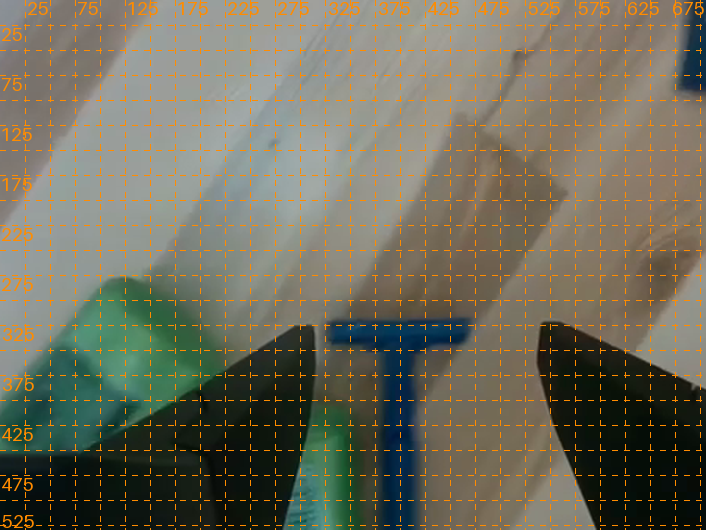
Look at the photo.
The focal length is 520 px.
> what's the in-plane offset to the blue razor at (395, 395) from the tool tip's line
left 7 millimetres, down 32 millimetres
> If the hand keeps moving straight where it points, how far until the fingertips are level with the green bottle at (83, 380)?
10 millimetres
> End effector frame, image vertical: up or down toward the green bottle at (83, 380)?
down
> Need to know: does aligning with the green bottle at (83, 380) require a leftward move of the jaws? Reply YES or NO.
YES
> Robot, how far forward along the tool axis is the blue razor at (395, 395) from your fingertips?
24 millimetres
